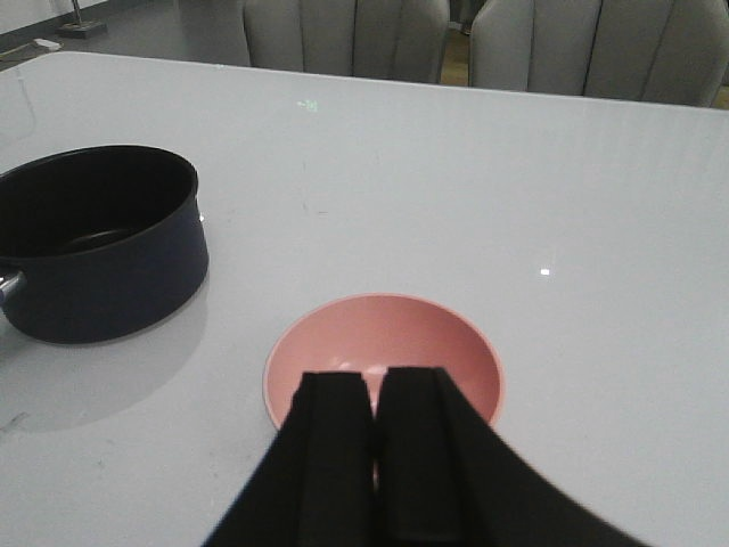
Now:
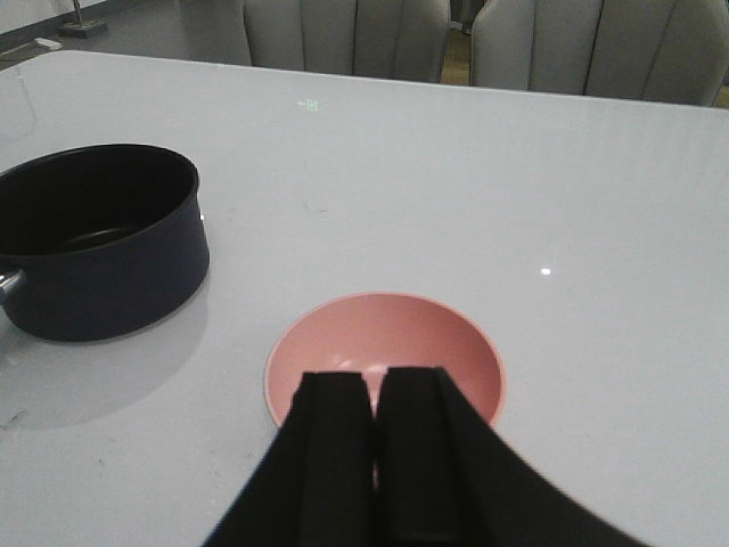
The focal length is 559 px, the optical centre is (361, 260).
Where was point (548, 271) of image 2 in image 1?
[547, 272]
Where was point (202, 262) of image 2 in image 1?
[201, 263]
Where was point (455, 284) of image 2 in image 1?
[454, 285]
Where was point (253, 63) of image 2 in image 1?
[252, 63]
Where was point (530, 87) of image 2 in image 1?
[529, 87]
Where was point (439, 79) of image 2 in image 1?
[438, 79]
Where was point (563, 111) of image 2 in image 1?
[562, 112]
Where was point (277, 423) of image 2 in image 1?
[276, 424]
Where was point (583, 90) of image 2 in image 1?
[582, 91]
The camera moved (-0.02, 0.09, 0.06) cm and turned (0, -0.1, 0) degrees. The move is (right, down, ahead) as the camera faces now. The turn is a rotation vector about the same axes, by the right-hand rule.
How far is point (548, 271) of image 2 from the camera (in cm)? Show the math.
In image 1: (547, 272)
Lens distortion: small
Without the rotation = (547, 272) rotated by (0, 0.1, 0) degrees = (548, 272)
Disparity in y = 272 − 271 = 1 px, too small to triangulate
Depth by eye ≈ 47.5 cm
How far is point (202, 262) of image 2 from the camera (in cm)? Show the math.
In image 1: (201, 263)
Lens distortion: small
Without the rotation = (201, 263) rotated by (0, 0.1, 0) degrees = (202, 263)
Disparity in y = 263 − 262 = 1 px, too small to triangulate
Depth by eye ≈ 45.6 cm
